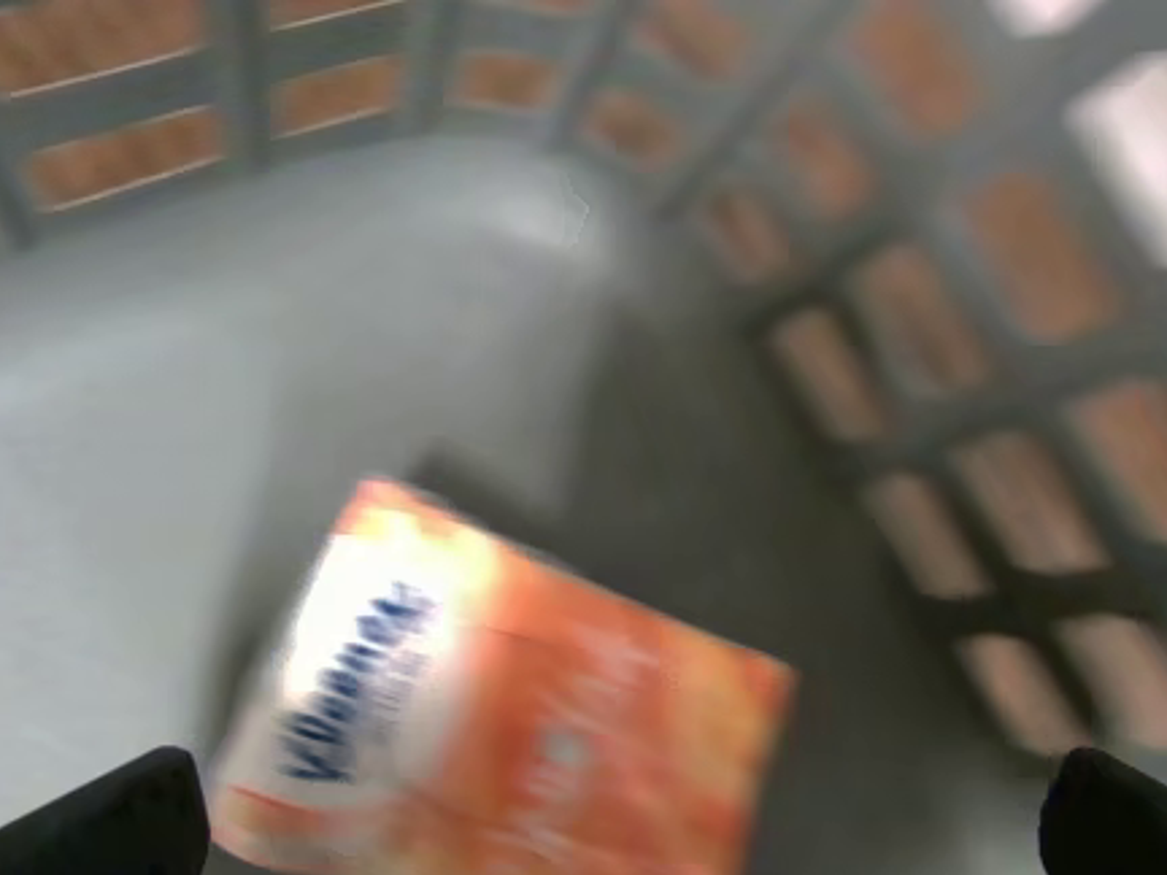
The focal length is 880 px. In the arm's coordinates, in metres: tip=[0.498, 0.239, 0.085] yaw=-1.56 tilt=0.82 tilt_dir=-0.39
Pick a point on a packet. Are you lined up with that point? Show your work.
Packet: pixel (498, 746)
Where the gripper would land if it went straight down: (521, 784)
Offset right in the image: about -0.003 m
Offset up in the image: about 0.005 m
Image right, in the arm's axes = (cos(yaw), sin(yaw)) = (cos(-1.56), sin(-1.56)) = (0.011, -1.000)
Image up, in the arm's axes = (-sin(yaw), cos(yaw)) = (1.000, 0.011)
Move = offset right * image right + offset up * image up = -0.003 * (0.011, -1.000) + 0.005 * (1.000, 0.011) = (0.005, 0.003) m
Goal = tip + move = (0.498, 0.239) + (0.005, 0.003) = (0.503, 0.242) m
Length of the move = sqrt(0.005^2 + 0.003^2) = 0.006 m
Lined up (within 0.02 m)? 0.006 < 0.02, so yes
